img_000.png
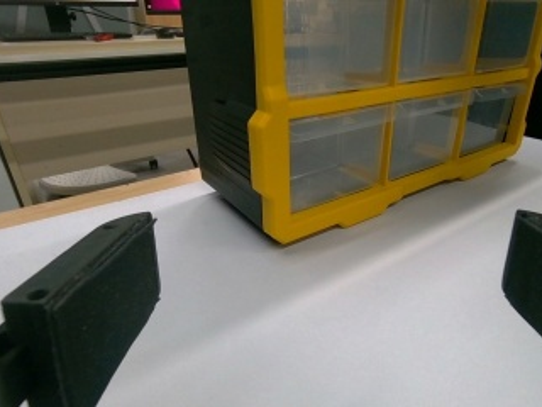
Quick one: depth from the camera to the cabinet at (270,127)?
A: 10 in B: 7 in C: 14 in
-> A: 10 in
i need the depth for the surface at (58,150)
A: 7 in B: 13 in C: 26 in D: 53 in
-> D: 53 in
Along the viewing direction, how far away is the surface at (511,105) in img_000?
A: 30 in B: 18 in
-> B: 18 in
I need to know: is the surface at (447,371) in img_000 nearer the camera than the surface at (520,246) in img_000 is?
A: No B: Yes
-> A: No
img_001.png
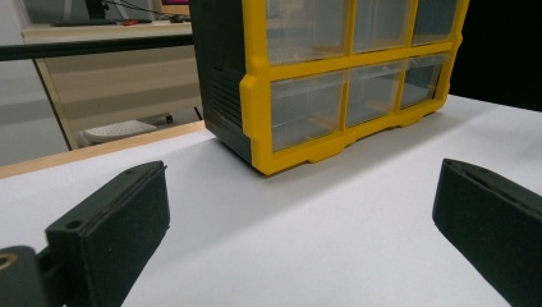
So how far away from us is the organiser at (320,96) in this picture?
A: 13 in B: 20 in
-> A: 13 in
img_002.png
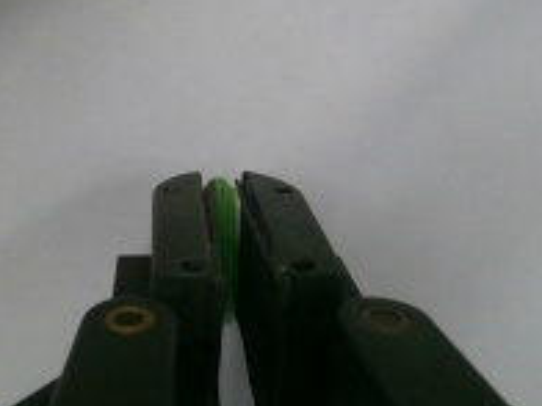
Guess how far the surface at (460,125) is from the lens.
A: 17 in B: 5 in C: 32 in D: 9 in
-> B: 5 in
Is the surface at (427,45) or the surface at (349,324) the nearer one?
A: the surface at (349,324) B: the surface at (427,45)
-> A: the surface at (349,324)
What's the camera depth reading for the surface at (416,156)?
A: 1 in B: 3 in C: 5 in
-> C: 5 in
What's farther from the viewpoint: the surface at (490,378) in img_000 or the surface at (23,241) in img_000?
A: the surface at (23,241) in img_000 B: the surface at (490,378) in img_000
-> A: the surface at (23,241) in img_000
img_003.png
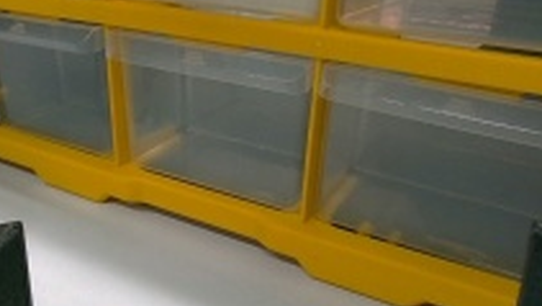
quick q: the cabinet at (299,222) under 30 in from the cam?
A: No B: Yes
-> B: Yes
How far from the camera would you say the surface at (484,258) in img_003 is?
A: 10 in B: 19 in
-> A: 10 in
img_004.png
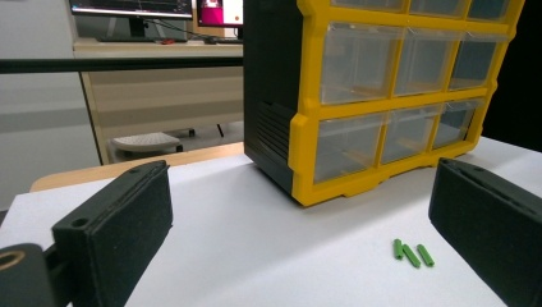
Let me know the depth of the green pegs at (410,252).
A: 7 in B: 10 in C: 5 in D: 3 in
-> B: 10 in
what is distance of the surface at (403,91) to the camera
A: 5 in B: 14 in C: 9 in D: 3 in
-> B: 14 in
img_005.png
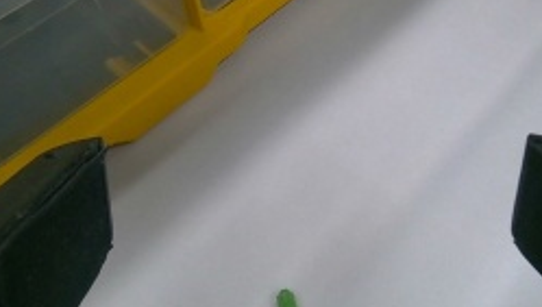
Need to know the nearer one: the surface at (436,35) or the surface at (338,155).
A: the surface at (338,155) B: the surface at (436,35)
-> A: the surface at (338,155)
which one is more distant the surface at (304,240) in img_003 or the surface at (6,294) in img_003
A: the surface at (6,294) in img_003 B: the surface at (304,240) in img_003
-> B: the surface at (304,240) in img_003
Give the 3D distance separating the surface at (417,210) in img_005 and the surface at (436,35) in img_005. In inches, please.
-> 4 in.
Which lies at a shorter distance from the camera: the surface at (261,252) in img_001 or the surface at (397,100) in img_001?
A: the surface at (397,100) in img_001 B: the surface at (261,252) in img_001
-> B: the surface at (261,252) in img_001
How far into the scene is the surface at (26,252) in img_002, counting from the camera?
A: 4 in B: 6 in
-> A: 4 in
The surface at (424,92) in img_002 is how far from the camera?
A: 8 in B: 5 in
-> B: 5 in
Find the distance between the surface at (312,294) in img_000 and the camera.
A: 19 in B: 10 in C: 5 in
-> B: 10 in
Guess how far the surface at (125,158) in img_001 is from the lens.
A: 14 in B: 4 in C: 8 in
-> A: 14 in
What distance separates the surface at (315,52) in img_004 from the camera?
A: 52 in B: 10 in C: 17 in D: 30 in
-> B: 10 in
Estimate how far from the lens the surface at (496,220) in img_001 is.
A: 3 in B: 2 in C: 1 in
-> A: 3 in
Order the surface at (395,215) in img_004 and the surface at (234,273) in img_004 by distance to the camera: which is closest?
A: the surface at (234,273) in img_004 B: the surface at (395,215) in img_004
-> A: the surface at (234,273) in img_004
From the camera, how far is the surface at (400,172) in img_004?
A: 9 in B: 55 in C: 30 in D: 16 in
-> D: 16 in
